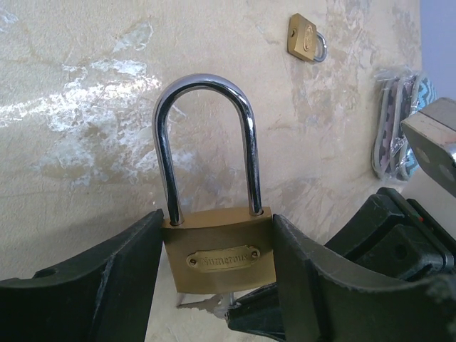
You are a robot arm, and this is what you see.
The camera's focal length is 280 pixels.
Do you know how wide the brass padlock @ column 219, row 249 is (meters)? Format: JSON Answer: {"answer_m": 0.044}
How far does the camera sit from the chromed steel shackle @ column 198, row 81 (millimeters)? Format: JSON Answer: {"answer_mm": 110}
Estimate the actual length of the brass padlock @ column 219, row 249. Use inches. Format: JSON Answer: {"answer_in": 4.1}
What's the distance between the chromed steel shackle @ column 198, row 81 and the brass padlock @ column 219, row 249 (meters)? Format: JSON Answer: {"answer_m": 0.080}
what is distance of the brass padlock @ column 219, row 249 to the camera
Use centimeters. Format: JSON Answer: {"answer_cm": 13.8}
